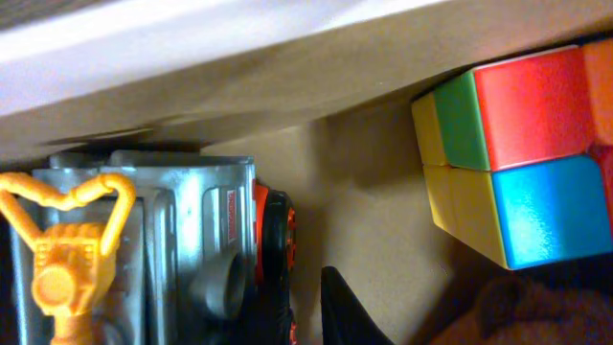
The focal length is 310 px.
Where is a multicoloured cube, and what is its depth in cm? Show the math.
Position in the image: (513, 121)
Edges: (509, 60), (546, 263)
Apparent span = sqrt((546 - 509)^2 + (263 - 60)^2) = 206 px
True span ≈ 4.8 cm
Distance from the camera = focal length * true span / apparent span = 310 * 4.8 / 206 = 7.2 cm
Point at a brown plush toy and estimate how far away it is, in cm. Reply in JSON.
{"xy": [522, 312], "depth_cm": 7.7}
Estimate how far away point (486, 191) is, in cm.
7.4
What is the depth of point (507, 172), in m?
0.071
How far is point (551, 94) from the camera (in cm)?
7.0
